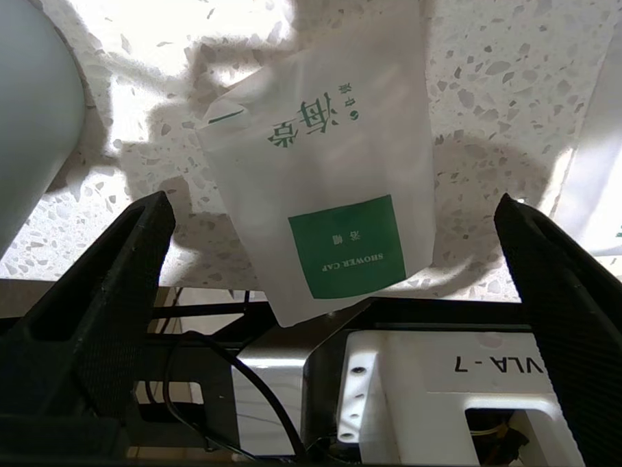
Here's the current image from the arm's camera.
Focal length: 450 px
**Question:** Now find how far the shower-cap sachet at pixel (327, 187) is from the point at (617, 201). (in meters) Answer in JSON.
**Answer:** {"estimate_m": 0.09}

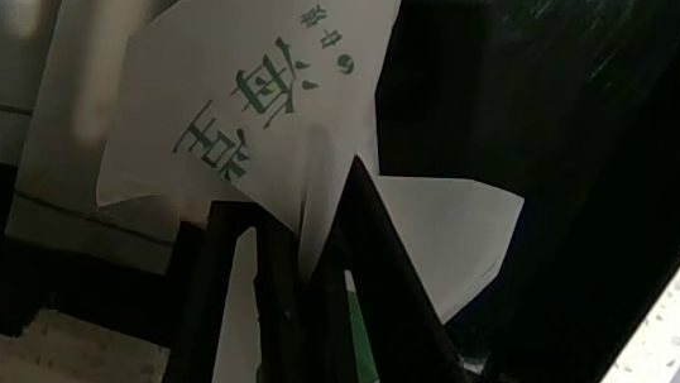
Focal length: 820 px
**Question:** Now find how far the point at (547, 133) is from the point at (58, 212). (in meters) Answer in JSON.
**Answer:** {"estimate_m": 0.12}

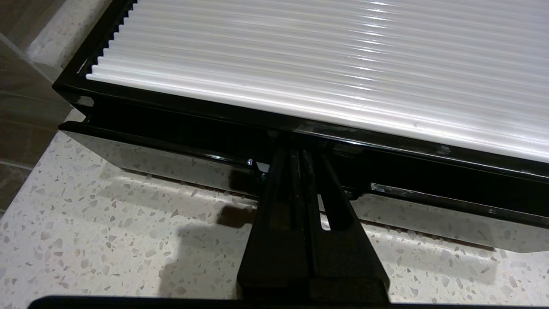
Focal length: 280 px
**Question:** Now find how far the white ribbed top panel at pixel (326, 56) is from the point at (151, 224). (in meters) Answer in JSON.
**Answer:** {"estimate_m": 0.13}

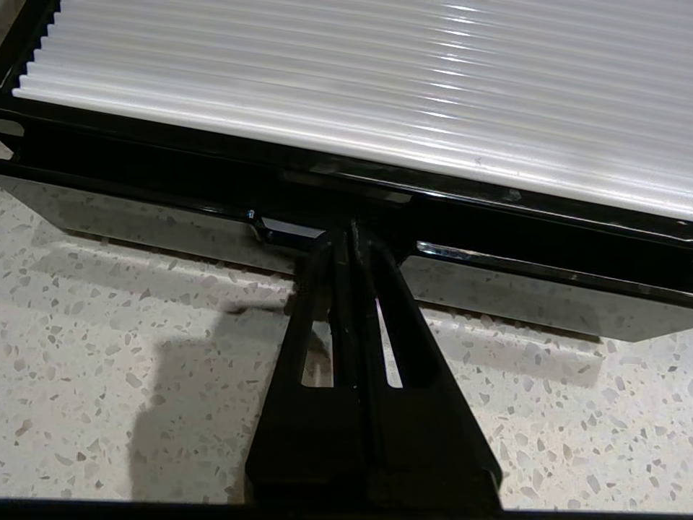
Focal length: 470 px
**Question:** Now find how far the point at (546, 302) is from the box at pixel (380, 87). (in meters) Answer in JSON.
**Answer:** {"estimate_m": 0.08}

